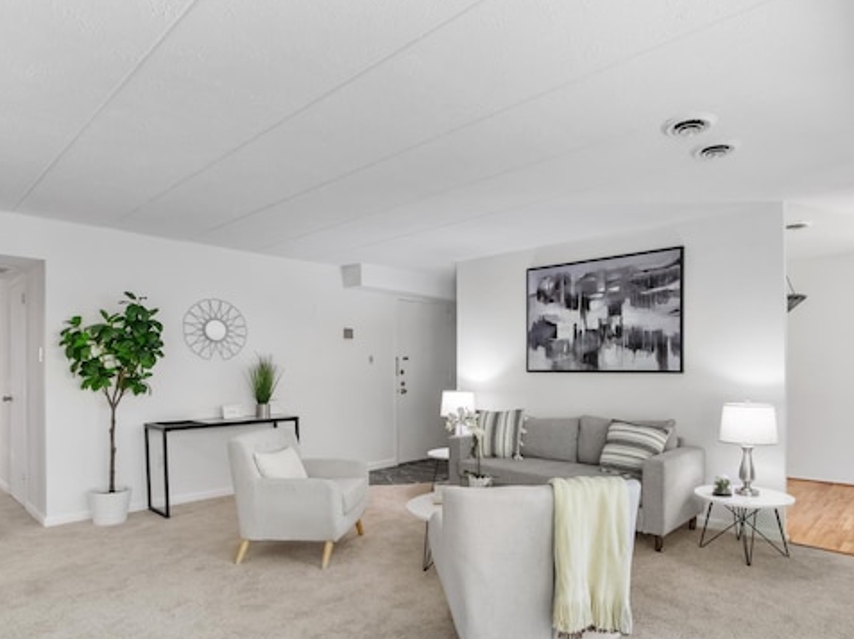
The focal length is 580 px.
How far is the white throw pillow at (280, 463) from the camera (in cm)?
368.4
